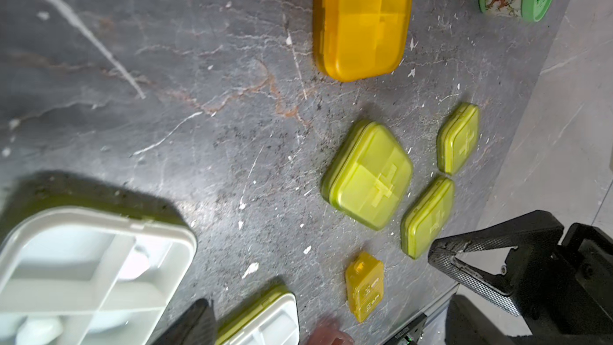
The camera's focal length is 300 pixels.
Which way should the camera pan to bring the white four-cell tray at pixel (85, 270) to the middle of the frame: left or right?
left
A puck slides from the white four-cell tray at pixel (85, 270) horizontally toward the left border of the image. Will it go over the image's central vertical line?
no
